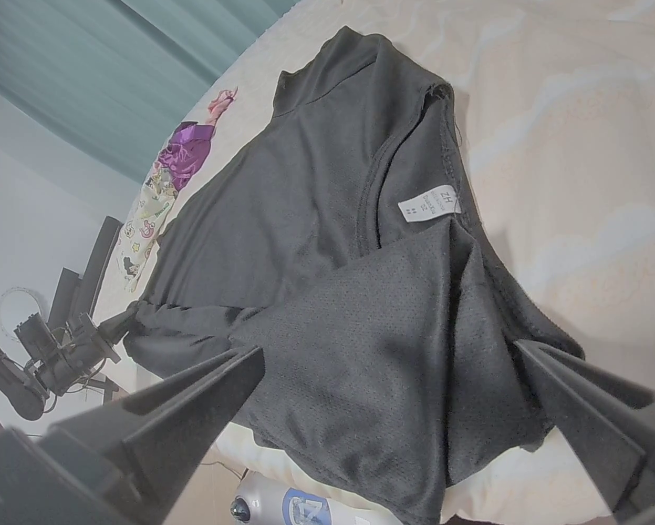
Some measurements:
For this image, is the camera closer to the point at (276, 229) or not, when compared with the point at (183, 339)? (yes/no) Yes.
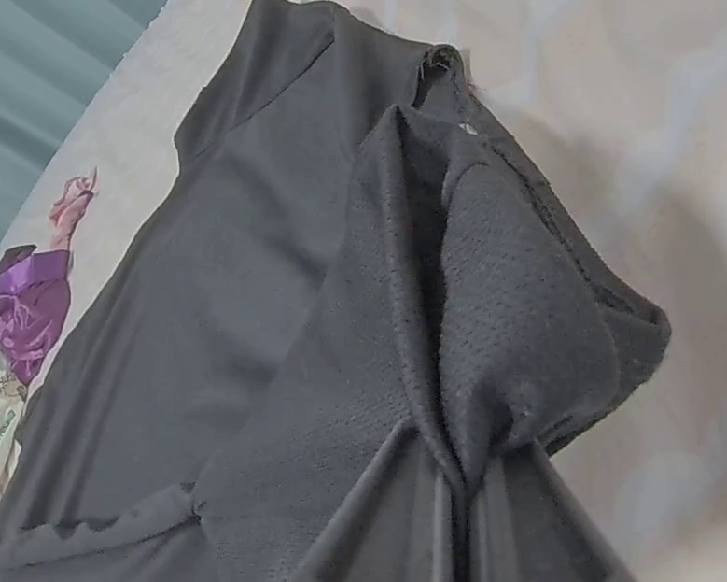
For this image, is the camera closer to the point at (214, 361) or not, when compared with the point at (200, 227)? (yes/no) Yes.
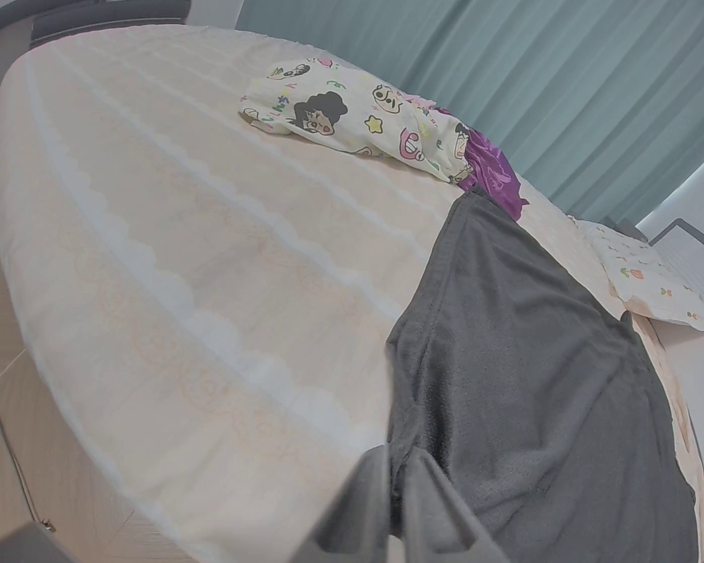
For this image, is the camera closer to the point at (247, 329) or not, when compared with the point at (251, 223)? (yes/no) Yes.
